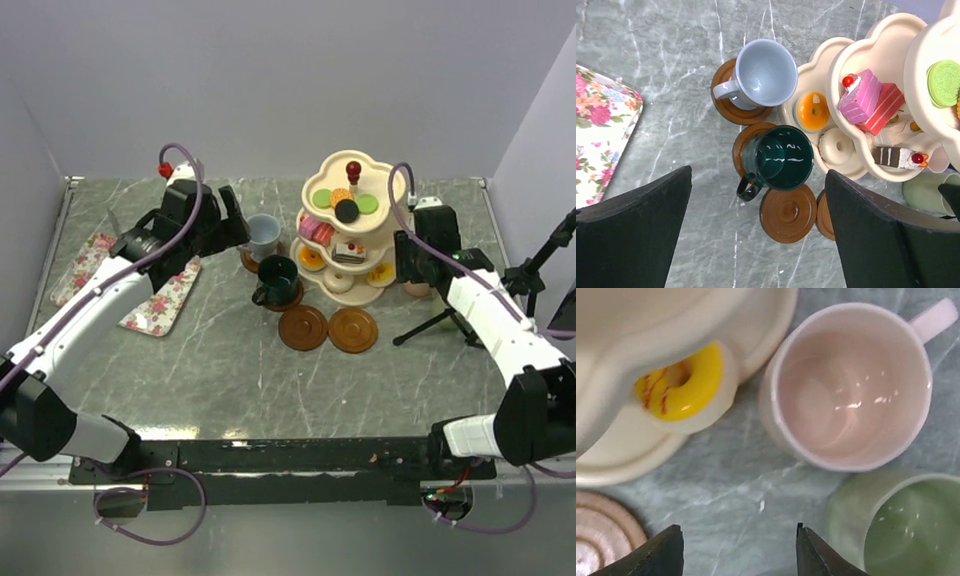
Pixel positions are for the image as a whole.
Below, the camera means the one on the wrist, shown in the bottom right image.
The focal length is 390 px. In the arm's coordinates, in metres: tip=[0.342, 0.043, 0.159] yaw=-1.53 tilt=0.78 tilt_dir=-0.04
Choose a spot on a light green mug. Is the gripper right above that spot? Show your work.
Light green mug: pixel (928, 538)
Going straight down, the gripper lands at: (733, 491)
Error right in the image ≈ 0.149 m
Error up in the image ≈ -0.037 m
Image right, in the arm's axes = (cos(yaw), sin(yaw)) = (cos(-1.53), sin(-1.53)) = (0.041, -0.999)
Image up, in the arm's axes = (-sin(yaw), cos(yaw)) = (0.999, 0.041)
Move = error right × image right + error up × image up = 0.149 × (0.041, -0.999) + (-0.037) × (0.999, 0.041) = (-0.031, -0.150) m
New position = tip + move = (0.342, 0.043) + (-0.031, -0.150) = (0.311, -0.107) m
Distance to move = √((-0.031)² + (-0.150)²) = 0.153 m
Lined up (within 0.02 m)? 0.153 ≥ 0.02, so no
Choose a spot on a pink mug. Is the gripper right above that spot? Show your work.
Pink mug: pixel (849, 385)
Going straight down, the gripper lands at: (733, 491)
Error right in the image ≈ 0.087 m
Error up in the image ≈ 0.080 m
Image right, in the arm's axes = (cos(yaw), sin(yaw)) = (cos(-1.53), sin(-1.53)) = (0.041, -0.999)
Image up, in the arm's axes = (-sin(yaw), cos(yaw)) = (0.999, 0.041)
Move = error right × image right + error up × image up = 0.087 × (0.041, -0.999) + 0.080 × (0.999, 0.041) = (0.083, -0.084) m
New position = tip + move = (0.342, 0.043) + (0.083, -0.084) = (0.425, -0.041) m
Distance to move = √(0.083² + (-0.084)²) = 0.118 m
Lined up (within 0.02 m)? 0.118 ≥ 0.02, so no
